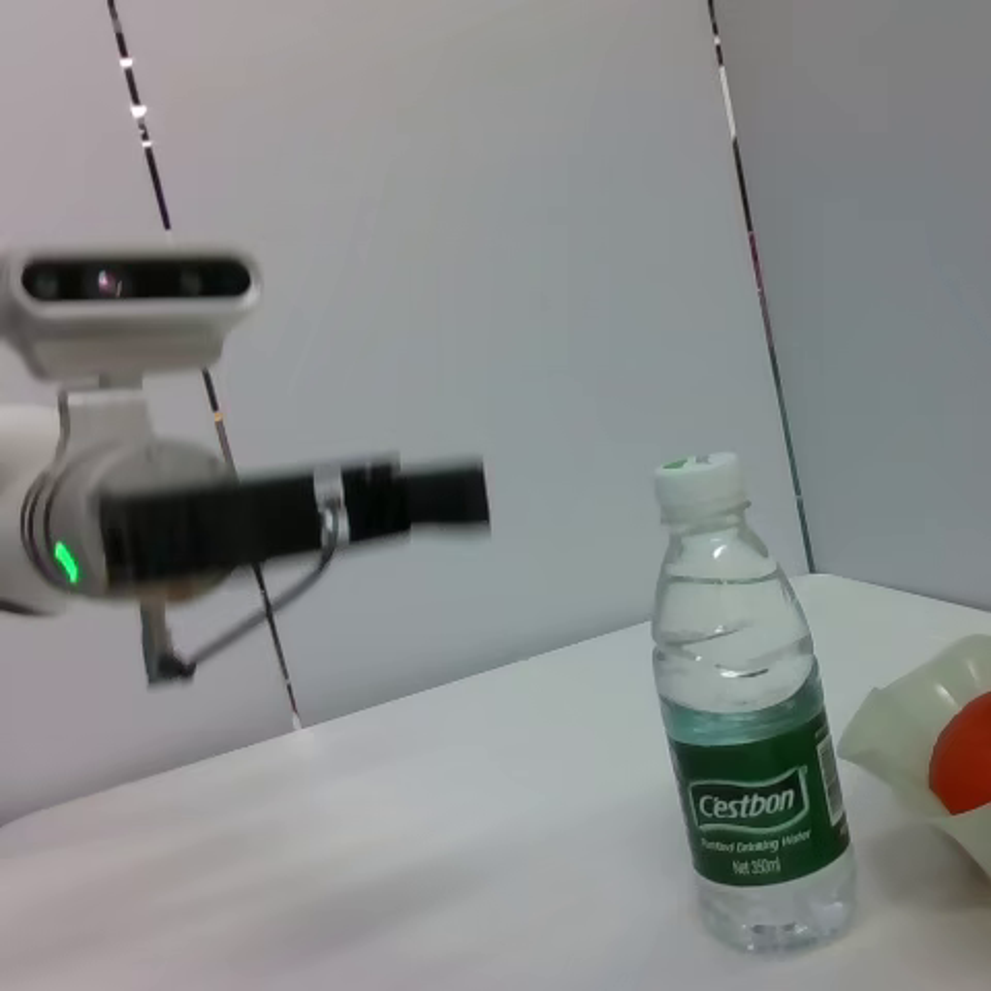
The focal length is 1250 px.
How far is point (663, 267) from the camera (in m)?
0.906
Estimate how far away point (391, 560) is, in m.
0.857
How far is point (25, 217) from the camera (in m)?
0.745
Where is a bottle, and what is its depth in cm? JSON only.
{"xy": [736, 661], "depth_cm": 43.0}
